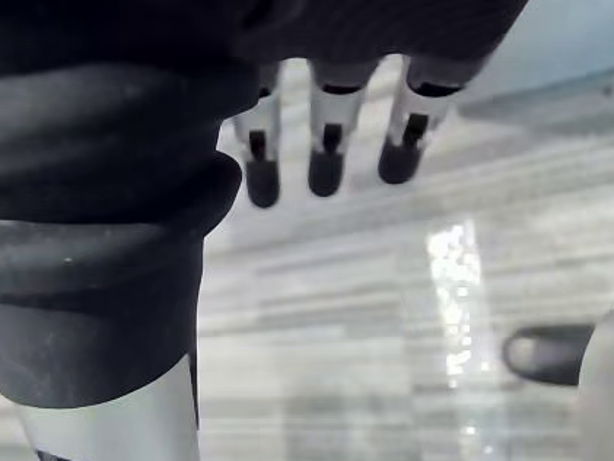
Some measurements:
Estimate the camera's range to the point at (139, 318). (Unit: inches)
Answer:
It's roughly 2.5 inches from the lens.
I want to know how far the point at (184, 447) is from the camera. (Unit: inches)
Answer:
Estimated at 3.1 inches.
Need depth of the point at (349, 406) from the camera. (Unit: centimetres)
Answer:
61.0 centimetres or so.
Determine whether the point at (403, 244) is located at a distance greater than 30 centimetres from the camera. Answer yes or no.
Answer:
Yes
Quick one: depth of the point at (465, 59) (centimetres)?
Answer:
8.7 centimetres from the camera.
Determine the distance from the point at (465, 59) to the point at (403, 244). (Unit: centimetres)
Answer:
53.4 centimetres or so.
